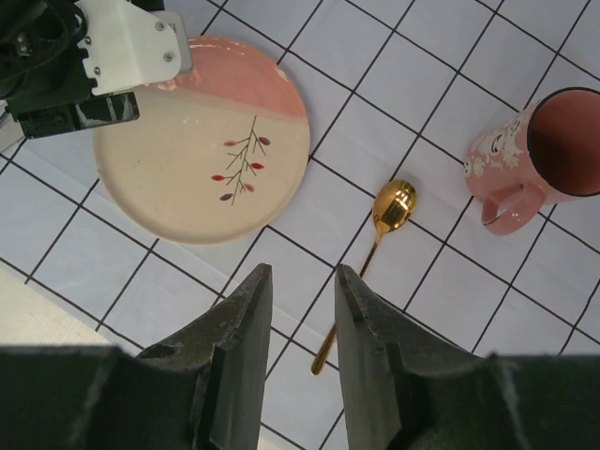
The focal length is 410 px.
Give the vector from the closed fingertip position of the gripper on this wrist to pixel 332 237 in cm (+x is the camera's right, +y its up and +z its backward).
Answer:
(3.1, 0.4, -25.9)

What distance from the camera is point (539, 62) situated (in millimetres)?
433

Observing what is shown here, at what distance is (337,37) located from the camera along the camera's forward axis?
424 mm

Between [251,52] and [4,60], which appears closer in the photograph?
[4,60]

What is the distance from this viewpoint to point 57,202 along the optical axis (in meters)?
0.399

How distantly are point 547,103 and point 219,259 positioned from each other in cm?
31.8

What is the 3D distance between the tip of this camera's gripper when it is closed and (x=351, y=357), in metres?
0.056

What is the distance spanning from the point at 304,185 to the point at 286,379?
0.193 m

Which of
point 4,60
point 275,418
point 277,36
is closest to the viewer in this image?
point 4,60

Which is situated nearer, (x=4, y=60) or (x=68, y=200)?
(x=4, y=60)

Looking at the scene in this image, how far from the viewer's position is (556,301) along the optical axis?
0.414 metres

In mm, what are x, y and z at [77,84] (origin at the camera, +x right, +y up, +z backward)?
(-160, 101, -291)

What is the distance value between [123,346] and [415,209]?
1.049 feet

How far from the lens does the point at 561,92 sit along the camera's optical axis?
12.07 inches

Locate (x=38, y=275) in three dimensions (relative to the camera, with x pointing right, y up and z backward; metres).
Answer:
(-0.252, -0.049, -0.393)

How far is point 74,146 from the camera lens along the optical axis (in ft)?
1.323

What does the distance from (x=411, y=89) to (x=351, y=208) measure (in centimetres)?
14.3

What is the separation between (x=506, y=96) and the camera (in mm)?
428

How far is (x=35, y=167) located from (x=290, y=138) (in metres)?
0.253

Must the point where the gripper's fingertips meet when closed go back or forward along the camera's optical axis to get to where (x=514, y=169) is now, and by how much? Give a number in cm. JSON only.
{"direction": "forward", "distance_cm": 17.7}

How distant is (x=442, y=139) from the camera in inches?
16.59

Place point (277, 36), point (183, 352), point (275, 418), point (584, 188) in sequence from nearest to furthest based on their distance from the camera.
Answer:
point (183, 352) < point (584, 188) < point (275, 418) < point (277, 36)

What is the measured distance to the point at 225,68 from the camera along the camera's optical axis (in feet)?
1.340

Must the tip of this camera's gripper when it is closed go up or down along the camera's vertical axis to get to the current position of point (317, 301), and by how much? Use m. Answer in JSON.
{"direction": "down", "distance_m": 0.059}

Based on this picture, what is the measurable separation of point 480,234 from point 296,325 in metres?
0.211

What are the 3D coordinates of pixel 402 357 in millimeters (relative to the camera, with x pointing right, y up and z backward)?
(17, -22, -67)

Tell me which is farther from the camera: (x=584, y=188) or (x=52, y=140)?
(x=52, y=140)
